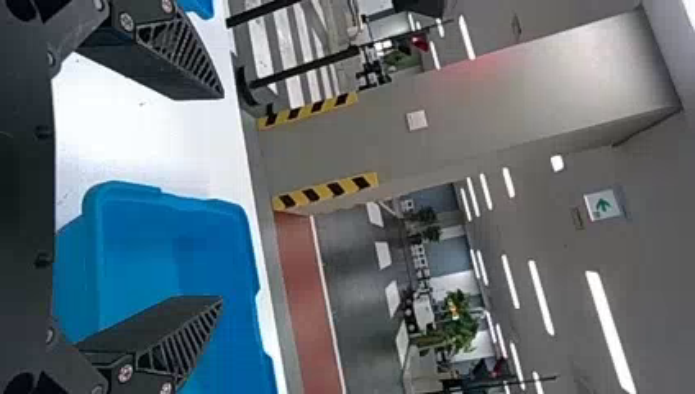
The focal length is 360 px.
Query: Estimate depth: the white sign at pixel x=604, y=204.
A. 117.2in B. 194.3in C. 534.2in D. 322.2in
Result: A. 117.2in
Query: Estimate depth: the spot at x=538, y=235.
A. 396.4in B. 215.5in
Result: B. 215.5in
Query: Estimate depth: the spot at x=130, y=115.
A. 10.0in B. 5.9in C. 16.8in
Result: C. 16.8in
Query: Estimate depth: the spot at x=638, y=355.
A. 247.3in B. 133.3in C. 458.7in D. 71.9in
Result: B. 133.3in
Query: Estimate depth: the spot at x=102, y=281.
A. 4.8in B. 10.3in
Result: B. 10.3in
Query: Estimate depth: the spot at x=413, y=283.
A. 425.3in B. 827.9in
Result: A. 425.3in
